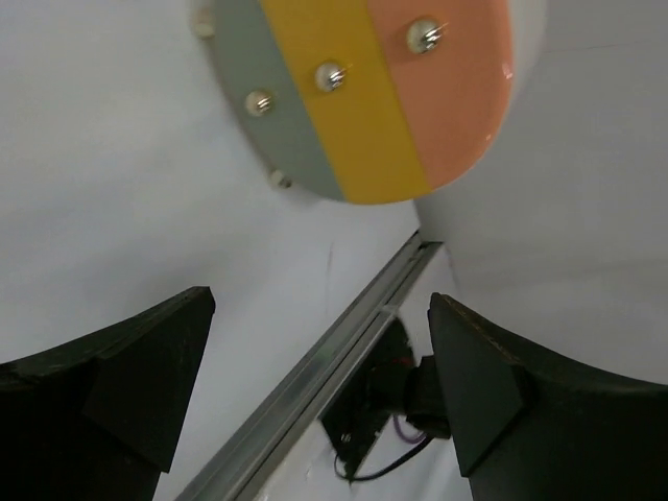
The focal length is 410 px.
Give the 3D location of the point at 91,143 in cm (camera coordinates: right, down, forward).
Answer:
(-17.8, -8.1, 29.7)

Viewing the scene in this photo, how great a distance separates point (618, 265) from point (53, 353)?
2.227ft

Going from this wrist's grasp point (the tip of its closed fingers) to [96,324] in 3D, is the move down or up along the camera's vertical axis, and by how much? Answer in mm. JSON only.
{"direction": "down", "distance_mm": 33}

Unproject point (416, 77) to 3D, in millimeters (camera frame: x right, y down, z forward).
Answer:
(56, -120, 276)

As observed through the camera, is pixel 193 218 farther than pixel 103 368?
Yes

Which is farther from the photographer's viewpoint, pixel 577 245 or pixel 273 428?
pixel 577 245

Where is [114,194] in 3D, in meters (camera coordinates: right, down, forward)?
(-0.166, -0.045, 0.308)

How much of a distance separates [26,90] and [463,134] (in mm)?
295

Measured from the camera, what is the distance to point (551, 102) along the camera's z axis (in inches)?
20.97

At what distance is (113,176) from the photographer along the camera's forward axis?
0.31 meters

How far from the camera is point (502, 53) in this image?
0.25 metres

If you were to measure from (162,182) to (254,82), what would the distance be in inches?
4.44

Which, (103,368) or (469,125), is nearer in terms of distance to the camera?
(103,368)

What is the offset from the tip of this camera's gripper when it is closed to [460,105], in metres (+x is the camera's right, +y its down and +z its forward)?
(0.092, -0.117, 0.126)

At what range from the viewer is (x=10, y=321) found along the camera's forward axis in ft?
0.83

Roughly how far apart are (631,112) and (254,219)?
18.40 inches

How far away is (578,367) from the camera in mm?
81

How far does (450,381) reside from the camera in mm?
123

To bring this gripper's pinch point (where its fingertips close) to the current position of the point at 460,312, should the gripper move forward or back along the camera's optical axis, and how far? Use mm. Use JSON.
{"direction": "back", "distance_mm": 30}

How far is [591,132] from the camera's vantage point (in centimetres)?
52.4

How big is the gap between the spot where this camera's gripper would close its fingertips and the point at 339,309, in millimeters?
366

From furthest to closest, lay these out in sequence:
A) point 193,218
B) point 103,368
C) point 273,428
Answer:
point 273,428
point 193,218
point 103,368

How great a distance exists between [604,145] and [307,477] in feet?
1.78

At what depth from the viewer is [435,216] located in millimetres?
713

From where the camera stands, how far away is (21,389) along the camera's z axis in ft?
0.20

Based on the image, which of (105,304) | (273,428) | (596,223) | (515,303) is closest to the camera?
(105,304)

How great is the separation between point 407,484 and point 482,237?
0.40 meters
